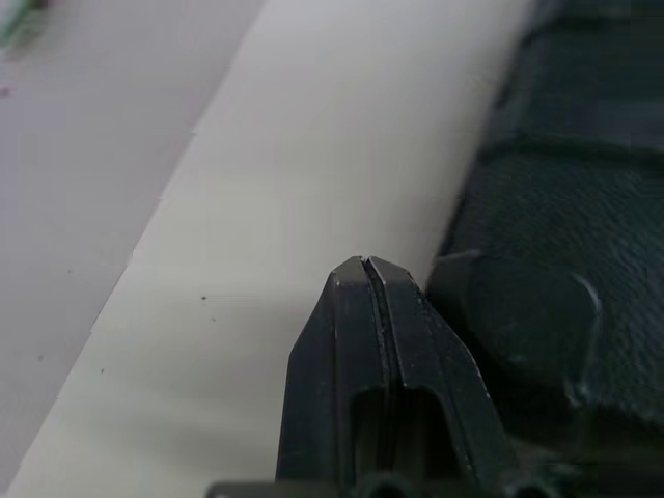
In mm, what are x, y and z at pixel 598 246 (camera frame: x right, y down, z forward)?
(45, -1, 69)

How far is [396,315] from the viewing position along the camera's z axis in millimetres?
69

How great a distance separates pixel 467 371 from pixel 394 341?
1.2cm

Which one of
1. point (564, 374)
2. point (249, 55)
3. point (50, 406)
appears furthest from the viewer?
point (249, 55)

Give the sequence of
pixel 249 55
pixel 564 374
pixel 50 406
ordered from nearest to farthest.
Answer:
pixel 564 374
pixel 50 406
pixel 249 55

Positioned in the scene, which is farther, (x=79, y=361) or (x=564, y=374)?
(x=79, y=361)

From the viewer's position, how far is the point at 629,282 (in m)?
0.07

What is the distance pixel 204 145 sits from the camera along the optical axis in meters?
0.17

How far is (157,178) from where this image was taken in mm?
160

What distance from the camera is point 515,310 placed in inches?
2.68

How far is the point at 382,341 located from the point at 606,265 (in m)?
0.04

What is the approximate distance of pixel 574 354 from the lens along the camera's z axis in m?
0.06

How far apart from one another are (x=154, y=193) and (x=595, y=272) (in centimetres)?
14.6

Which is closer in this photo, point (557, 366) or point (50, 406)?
point (557, 366)

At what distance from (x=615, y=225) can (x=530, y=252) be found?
0.01 metres

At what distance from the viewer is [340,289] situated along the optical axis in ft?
0.24

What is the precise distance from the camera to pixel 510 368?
6.7 centimetres

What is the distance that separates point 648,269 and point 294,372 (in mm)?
58

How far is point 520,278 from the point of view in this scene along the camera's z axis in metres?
0.07

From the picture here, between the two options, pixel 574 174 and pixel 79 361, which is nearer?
pixel 574 174

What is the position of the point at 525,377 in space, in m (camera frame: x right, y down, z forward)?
(0.031, 0.021, 0.066)

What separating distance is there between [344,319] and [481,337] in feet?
0.08

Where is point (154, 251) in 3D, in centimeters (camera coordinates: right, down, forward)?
(-6.4, 0.1, 14.7)
